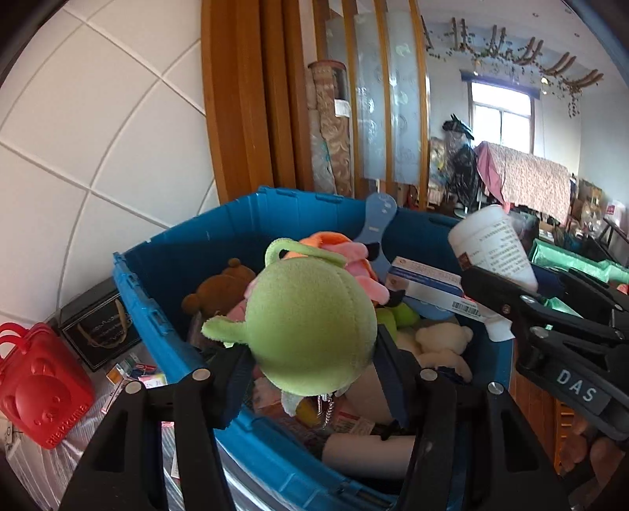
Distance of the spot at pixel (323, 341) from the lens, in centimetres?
8.6

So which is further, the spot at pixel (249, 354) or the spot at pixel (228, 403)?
spot at pixel (249, 354)

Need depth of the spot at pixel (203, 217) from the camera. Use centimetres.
48.2

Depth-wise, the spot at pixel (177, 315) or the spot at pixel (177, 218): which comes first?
spot at pixel (177, 315)

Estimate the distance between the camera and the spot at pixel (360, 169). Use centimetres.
143.6

